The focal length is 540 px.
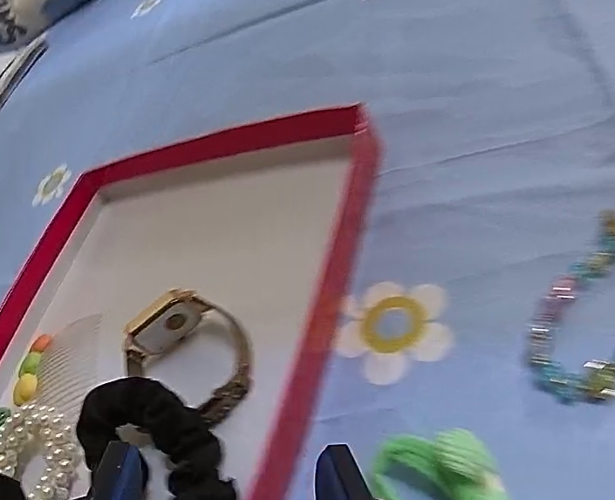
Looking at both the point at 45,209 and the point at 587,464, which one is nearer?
the point at 587,464

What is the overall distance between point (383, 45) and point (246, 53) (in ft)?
0.396

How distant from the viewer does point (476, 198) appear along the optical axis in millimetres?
221

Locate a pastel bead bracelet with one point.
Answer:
(600,313)

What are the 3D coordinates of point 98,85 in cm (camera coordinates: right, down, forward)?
(-20.6, -17.3, 50.3)

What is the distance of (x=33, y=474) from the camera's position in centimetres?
21.6

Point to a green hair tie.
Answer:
[454, 488]

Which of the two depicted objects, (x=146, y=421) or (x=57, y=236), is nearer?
(x=146, y=421)

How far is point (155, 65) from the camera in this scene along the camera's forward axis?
46.4 centimetres

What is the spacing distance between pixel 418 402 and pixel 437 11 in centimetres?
25.7

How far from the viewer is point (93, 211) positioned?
0.351m

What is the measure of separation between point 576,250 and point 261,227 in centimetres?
14.9

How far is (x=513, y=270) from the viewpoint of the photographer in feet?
0.632

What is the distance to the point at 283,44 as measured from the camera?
37.7 centimetres

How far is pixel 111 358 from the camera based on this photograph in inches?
9.92

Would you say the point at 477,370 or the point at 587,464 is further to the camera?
the point at 477,370

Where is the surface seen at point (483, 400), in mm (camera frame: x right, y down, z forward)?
(59, 48, 166)

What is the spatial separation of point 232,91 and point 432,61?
14.4 cm

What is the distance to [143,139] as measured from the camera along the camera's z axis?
38.5 centimetres
